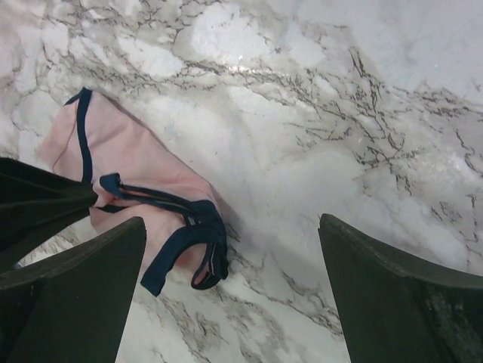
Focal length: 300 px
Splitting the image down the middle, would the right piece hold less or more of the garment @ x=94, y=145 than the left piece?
Less.
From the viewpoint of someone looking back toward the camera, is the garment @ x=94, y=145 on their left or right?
Right.
